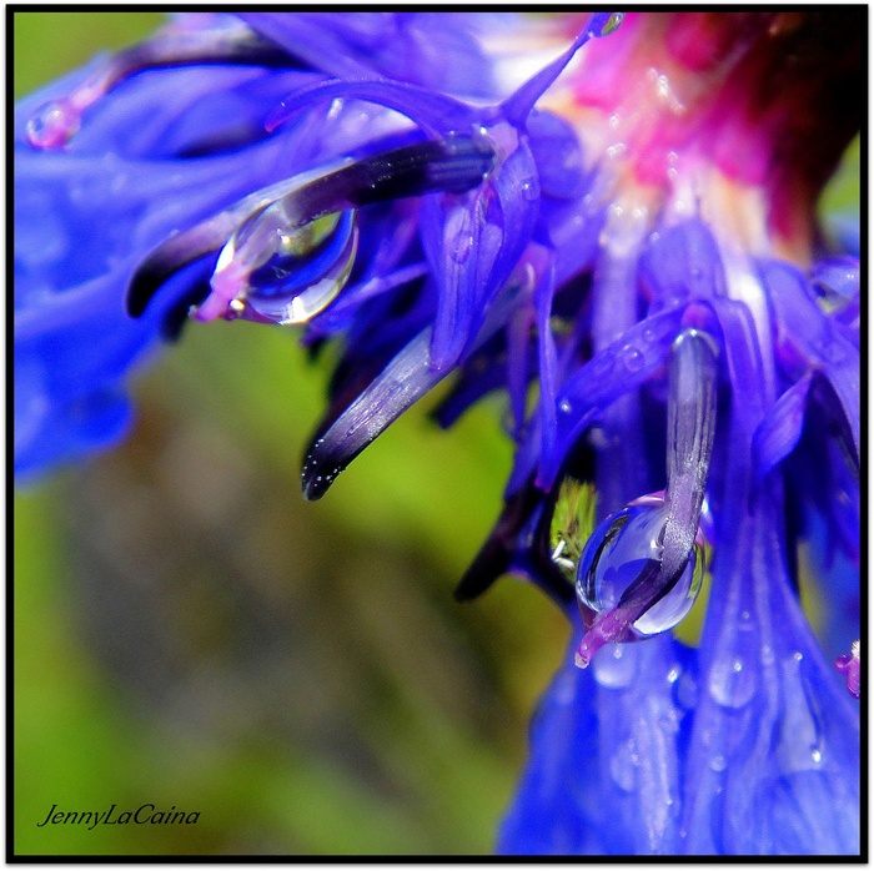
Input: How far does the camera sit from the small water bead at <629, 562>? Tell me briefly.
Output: 3.2 cm.
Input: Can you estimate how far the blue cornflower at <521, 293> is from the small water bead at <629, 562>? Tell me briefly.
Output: roughly 0.7 cm
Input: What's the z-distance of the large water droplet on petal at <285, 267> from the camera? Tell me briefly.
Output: About 3.2 cm from the camera.
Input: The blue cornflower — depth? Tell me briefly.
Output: About 3.6 cm from the camera.
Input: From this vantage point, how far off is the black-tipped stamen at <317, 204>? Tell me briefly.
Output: 3.2 cm, roughly.
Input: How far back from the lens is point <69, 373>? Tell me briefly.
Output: Close to 4.0 cm.
